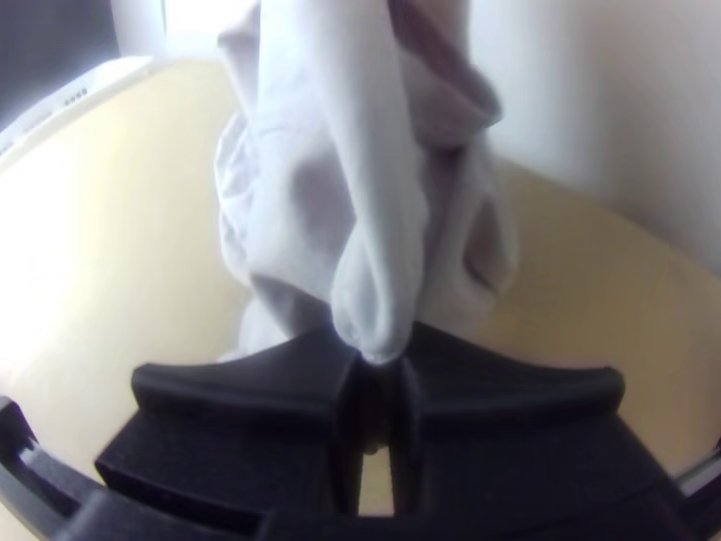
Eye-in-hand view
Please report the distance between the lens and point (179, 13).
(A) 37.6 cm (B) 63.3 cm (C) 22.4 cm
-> (B)
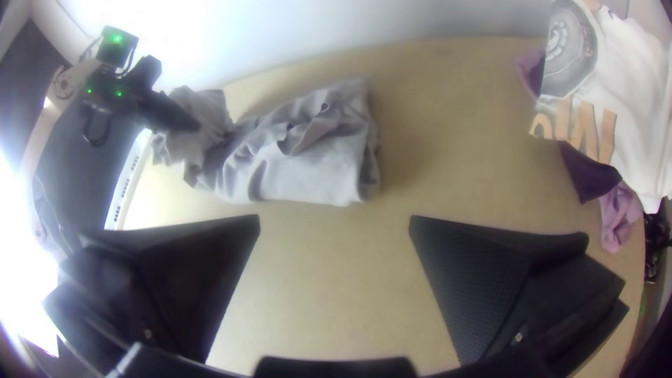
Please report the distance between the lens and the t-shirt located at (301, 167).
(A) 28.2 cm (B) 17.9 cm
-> (A)
